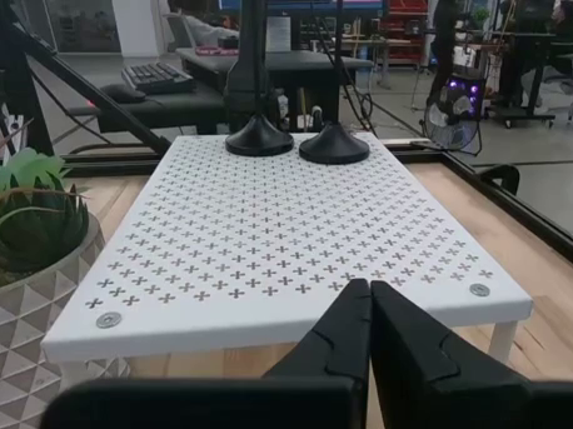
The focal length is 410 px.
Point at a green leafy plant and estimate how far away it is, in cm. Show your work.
Location: (43, 232)
Edge pixels: (38, 178), (38, 270)
Apparent size = 270 - 178 = 92 px
Actual size ≈ 5.5 cm
Depth = focal length * actual size / apparent size = 410 * 5.5 / 92 = 24.5 cm
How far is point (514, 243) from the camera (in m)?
0.531
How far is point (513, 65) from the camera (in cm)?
409.2
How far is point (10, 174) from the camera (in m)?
0.229
